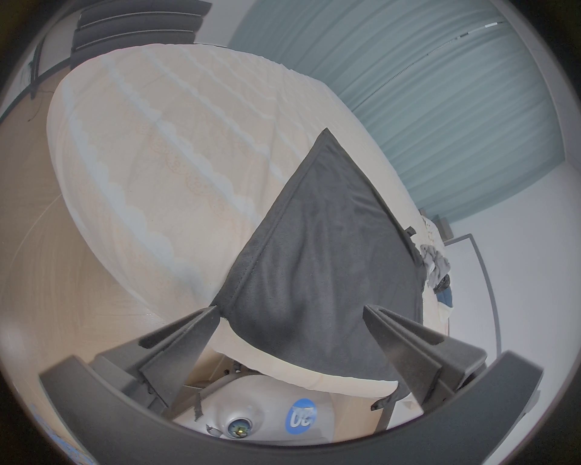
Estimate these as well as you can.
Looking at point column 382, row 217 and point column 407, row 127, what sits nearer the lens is point column 382, row 217.
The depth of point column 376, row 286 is 9.4 inches.
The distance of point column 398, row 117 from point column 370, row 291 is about 63.8 inches.
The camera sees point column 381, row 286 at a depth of 9.8 inches.
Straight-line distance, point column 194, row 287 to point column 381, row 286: 11.1 inches.
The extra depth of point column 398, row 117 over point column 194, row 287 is 36.5 inches.
